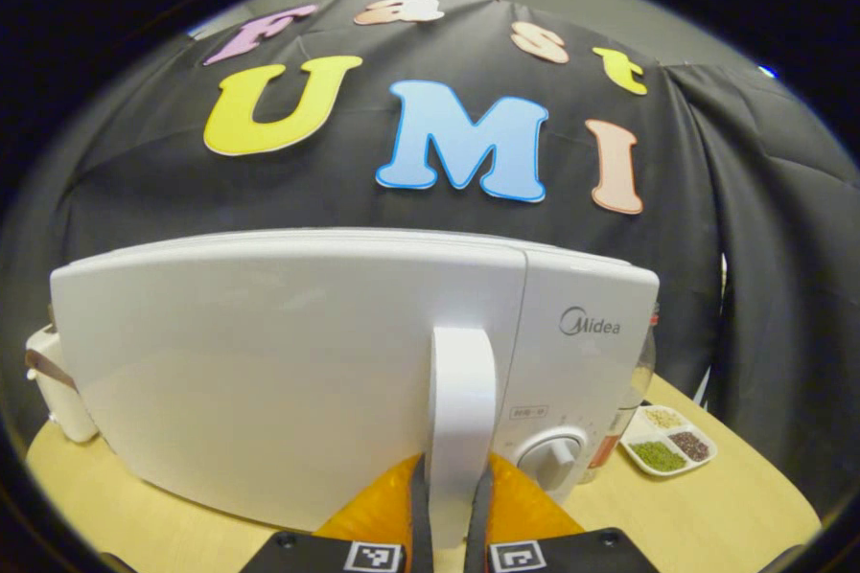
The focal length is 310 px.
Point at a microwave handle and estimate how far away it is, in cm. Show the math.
Position in the image: (463, 410)
Endpoints: (430, 436), (491, 441)
Size in the image = √((491 − 430)² + (441 − 436)²) = 61 px
True size ≈ 2.2 cm
Distance from the camera = focal length × true size / size in the image = 310 × 2.2 / 61 = 11.2 cm
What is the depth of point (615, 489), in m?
0.271
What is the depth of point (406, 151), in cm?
52.8
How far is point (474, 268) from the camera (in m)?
0.112
